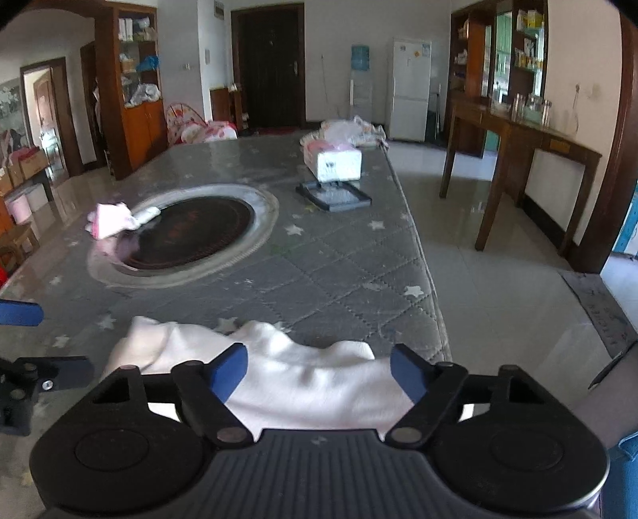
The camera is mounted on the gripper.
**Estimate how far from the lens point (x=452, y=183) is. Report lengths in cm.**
238.7 cm.

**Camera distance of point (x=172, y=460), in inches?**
1.7 in.

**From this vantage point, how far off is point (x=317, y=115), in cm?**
383.0 cm.

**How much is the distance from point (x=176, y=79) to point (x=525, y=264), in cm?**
399.3 cm.

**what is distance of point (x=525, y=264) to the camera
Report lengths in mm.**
1465 mm.

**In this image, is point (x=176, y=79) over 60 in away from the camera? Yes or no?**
Yes.

